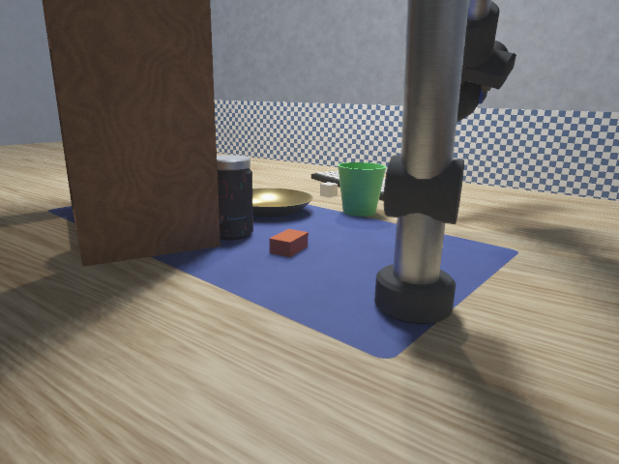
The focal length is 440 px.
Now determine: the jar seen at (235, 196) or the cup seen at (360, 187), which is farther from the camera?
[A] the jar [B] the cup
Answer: B
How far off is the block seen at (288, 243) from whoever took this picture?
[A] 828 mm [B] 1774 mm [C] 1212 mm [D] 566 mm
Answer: D
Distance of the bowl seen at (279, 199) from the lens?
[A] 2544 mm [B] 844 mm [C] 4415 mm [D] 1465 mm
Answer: B
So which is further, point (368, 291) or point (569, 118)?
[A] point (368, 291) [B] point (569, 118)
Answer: B
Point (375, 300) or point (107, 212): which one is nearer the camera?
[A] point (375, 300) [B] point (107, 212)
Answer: A
